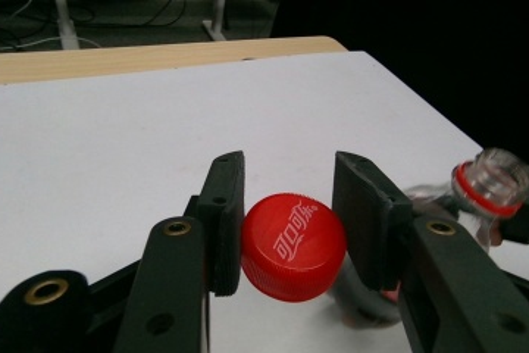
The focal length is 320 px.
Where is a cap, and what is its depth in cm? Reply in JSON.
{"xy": [293, 247], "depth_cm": 9.1}
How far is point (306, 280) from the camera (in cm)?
8.7
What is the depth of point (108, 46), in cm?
142.0
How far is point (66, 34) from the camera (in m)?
1.299
